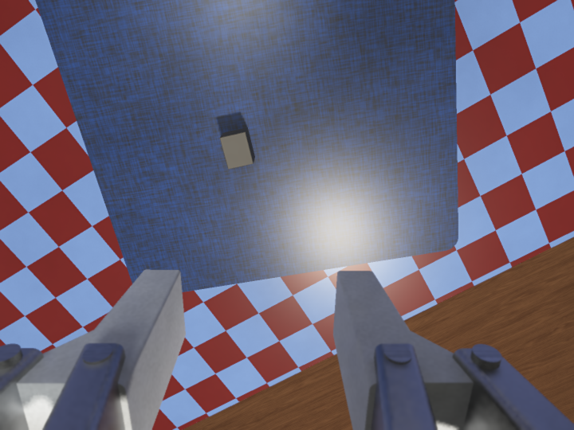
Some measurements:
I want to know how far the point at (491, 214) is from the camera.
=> Looking through the camera, the point at (491, 214) is about 377 mm away.
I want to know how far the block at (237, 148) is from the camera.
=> Looking through the camera, the block at (237, 148) is about 320 mm away.
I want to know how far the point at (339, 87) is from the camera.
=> Looking through the camera, the point at (339, 87) is about 334 mm away.
